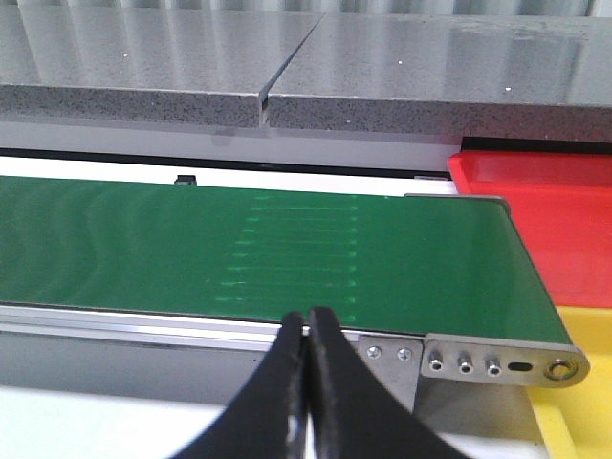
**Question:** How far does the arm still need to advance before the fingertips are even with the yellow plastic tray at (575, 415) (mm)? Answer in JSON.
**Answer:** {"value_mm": 130}

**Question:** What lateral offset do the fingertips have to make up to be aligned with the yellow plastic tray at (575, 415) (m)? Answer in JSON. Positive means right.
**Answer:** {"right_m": 0.161}

